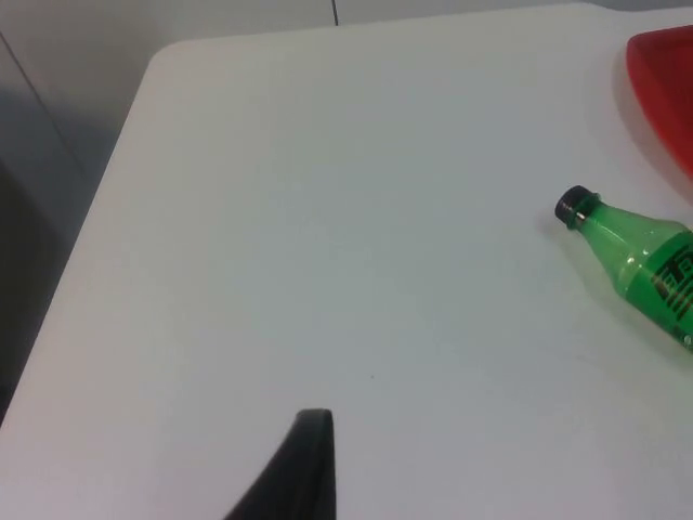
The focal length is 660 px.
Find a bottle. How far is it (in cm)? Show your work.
Location: (643, 251)
Edge pixels: (615, 288), (668, 221)
Size in pixels = √((668 − 615)² + (288 − 221)²) = 85 px
Physical size ≈ 5.6 cm
Distance = focal length × physical size ÷ size in pixels = 660 × 5.6 ÷ 85 = 43.5 cm
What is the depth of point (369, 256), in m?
0.529
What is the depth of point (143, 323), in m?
0.513
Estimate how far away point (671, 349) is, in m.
0.444
